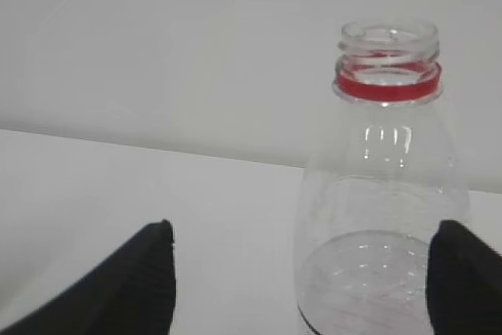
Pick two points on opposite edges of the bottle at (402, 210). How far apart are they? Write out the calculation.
Physical size ≈ 14.4 cm
Edges: (298, 210), (467, 210)
Size in pixels = 467 − 298 = 169 px
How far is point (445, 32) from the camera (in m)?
0.401
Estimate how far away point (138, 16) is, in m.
0.471
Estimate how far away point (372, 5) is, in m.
0.406
